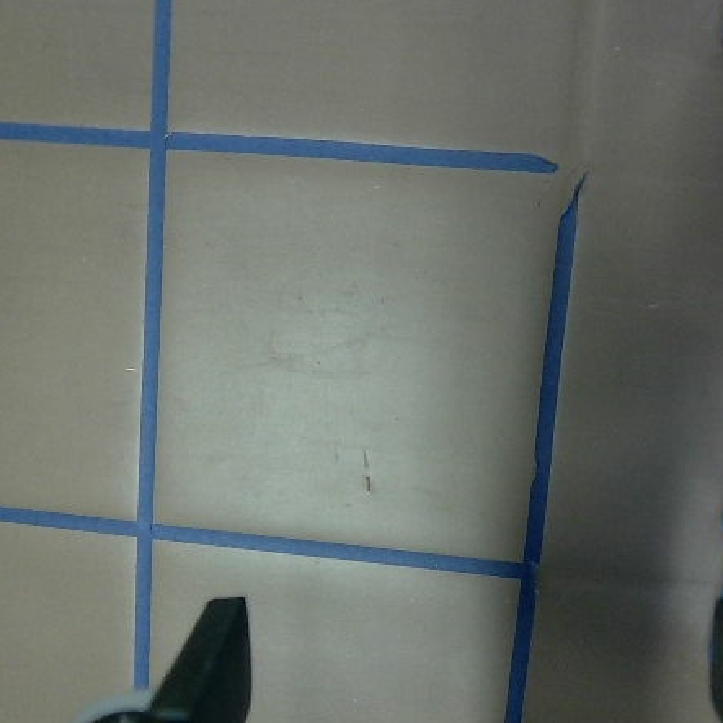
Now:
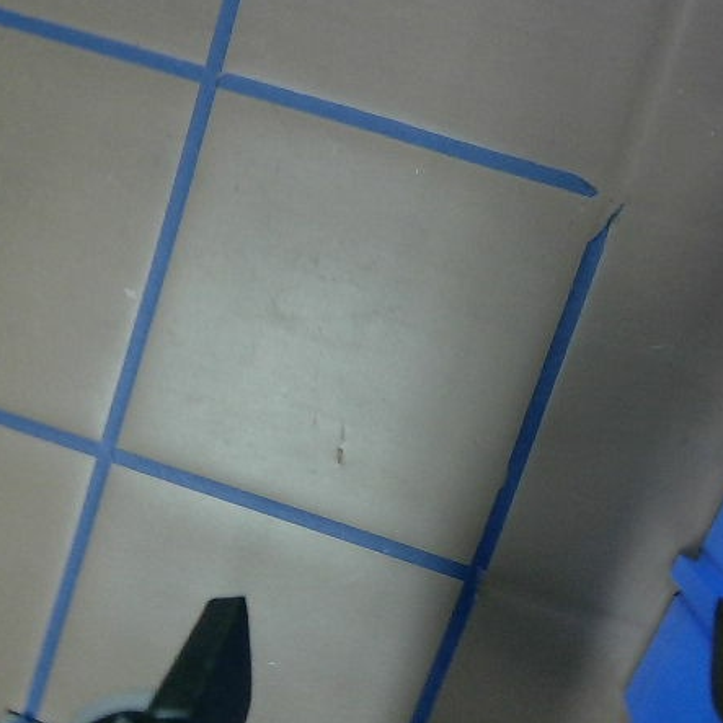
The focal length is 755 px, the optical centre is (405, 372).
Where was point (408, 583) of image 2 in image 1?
[467, 593]
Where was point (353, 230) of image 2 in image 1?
[330, 261]
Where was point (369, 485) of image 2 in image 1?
[403, 505]
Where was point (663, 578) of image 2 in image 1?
[717, 532]
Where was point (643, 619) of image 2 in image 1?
[705, 577]
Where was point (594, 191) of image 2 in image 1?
[555, 167]
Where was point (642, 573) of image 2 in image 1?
[693, 532]
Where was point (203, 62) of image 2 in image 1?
[147, 128]
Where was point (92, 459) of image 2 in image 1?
[133, 539]
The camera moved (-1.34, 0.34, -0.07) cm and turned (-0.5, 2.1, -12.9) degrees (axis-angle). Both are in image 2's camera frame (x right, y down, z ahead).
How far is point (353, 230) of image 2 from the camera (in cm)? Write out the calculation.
Match in image 1: (330, 261)
Lens distortion: small
Corrected for the turn = (330, 261) rotated by (0.5, -2.1, 12.9) degrees = (330, 237)
Parallax in x = 330 - 353 = -23 px
Pixels from centre = 330 - 405 = -75 px
Depth = (focal length · move right - pixels from centre · move ahead) / parallax = (755 · (-1.34) - (-75) · (-0.07)) / (-23) = (-1011.7 - 5.25) / (-23) = -1016.95 / (-23) = 44.2 cm
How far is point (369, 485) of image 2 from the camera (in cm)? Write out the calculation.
Match in image 1: (403, 505)
Lens distortion: small
Corrected for the turn = (403, 505) rotated by (0.5, -2.1, 12.9) degrees = (347, 492)
Parallax in x = 347 - 369 = -22 px
Pixels from centre = 347 - 405 = -58 px
Depth = (focal length · move right - pixels from centre · move ahead) / parallax = (755 · (-1.34) - (-58) · (-0.07)) / (-22) = (-1011.7 - 4.06) / (-22) = -1015.76 / (-22) = 46.2 cm
